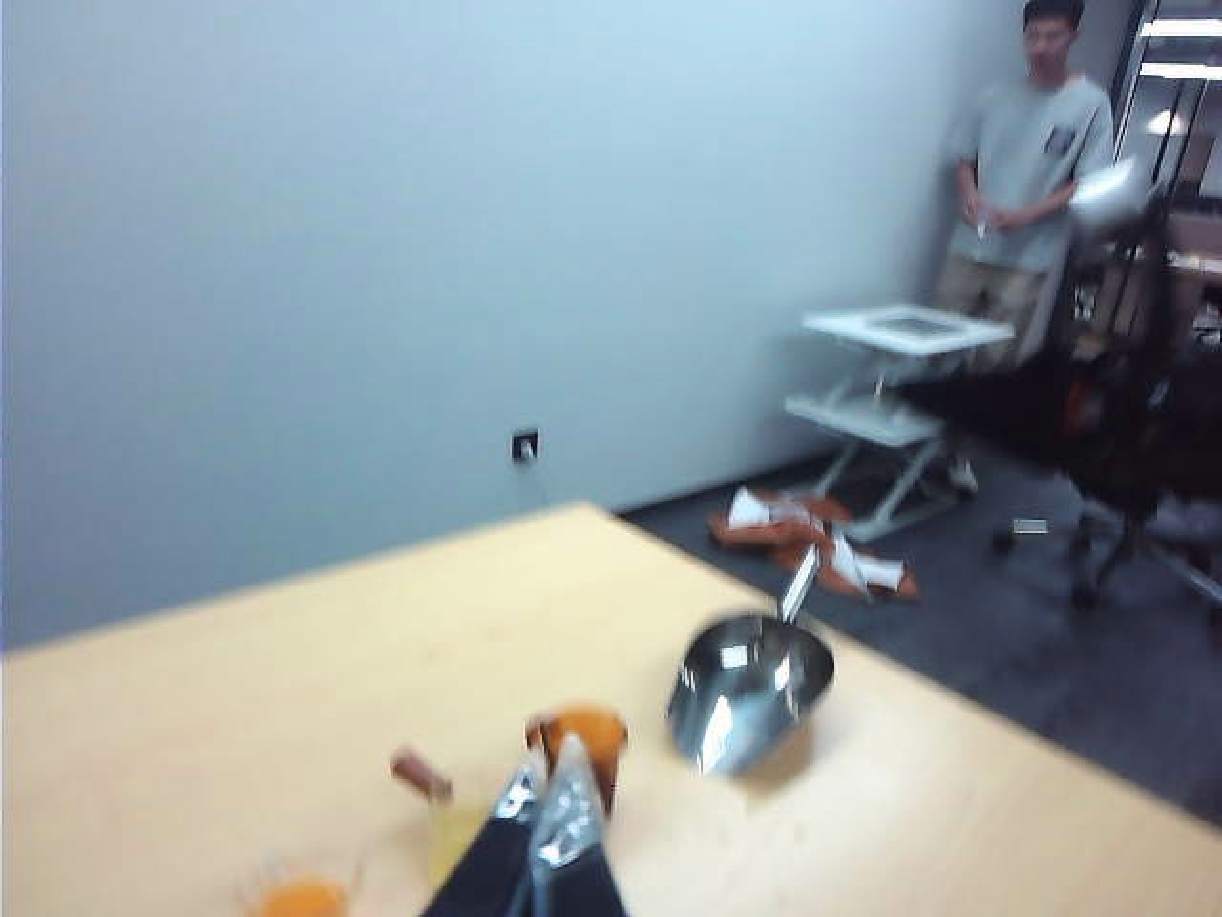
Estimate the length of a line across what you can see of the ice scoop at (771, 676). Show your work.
Physical span ≈ 11.3 cm
Edges: (722, 617), (805, 717)
Span in pixels = √((805 − 722)² + (717 − 617)²) = 130 px
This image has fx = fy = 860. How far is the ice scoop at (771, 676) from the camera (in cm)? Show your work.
Depth = focal length × physical span / span in pixels = 860 × 11.3 / 130 = 74.8 cm
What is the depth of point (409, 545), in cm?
229.1
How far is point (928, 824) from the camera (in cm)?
62.0
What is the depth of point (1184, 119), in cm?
373.8
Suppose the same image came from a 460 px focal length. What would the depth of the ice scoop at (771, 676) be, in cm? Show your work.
Depth = focal length × physical span / span in pixels = 460 × 11.3 / 130 = 40.0 cm
